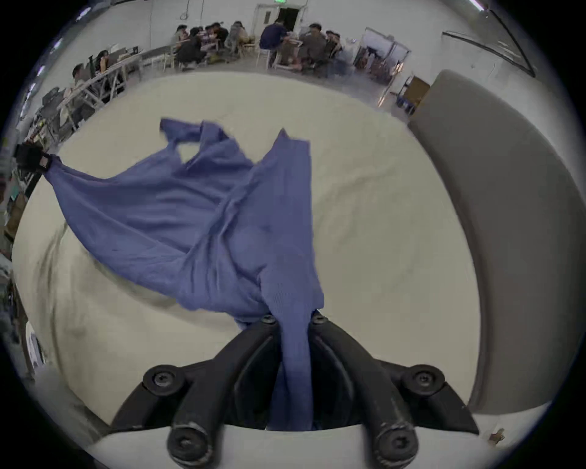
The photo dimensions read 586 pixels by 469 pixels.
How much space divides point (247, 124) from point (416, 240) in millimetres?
505

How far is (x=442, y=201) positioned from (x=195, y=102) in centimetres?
91.7

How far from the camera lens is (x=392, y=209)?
13.77 inches

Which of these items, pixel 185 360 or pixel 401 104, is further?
pixel 401 104

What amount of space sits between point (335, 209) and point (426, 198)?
34.7 cm

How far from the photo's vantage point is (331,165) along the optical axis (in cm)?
37.0

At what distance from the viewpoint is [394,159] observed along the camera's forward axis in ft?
1.541

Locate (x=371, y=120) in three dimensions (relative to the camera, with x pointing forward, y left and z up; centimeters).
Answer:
(60.4, -34.4, 50.0)

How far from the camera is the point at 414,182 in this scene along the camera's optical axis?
0.439 meters

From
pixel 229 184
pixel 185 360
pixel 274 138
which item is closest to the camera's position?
pixel 185 360

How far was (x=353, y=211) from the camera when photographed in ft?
1.044

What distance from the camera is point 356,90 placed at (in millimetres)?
2908

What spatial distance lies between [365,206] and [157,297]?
15.61 inches

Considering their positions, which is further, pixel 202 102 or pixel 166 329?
pixel 202 102

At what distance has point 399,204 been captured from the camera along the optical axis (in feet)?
1.197

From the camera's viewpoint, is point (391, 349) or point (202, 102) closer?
point (391, 349)

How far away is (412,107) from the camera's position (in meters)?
3.060

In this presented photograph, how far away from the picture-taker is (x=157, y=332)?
160 millimetres

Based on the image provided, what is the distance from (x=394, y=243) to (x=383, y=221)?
5.1 centimetres

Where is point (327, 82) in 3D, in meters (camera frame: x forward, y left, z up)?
(2.630, -0.704, 3.133)

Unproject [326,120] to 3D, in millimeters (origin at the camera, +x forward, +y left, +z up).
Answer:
(488, -111, 379)

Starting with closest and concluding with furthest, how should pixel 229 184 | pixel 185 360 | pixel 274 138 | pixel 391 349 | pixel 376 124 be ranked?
pixel 185 360
pixel 391 349
pixel 229 184
pixel 274 138
pixel 376 124

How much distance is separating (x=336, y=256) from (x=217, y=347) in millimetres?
214
